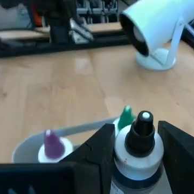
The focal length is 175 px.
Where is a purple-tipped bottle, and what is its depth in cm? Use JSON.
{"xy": [52, 145], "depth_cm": 12.5}
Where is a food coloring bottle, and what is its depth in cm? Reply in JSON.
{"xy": [139, 141], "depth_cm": 8.3}
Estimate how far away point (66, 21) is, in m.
0.435
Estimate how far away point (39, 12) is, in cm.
41.5
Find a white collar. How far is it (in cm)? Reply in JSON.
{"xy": [136, 158], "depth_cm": 8.7}
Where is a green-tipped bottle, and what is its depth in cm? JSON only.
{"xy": [125, 115], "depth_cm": 14.3}
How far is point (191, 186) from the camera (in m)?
0.067
